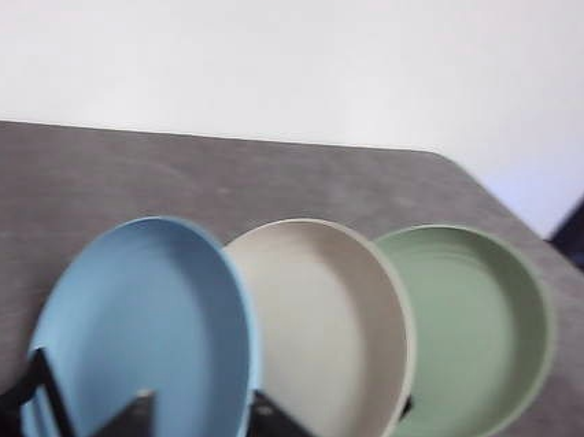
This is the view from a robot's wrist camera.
gripper lateral delta to the blue plate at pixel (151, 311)	3.4 centimeters to the left
fingertips to the blue plate along approach axis	26.9 centimeters
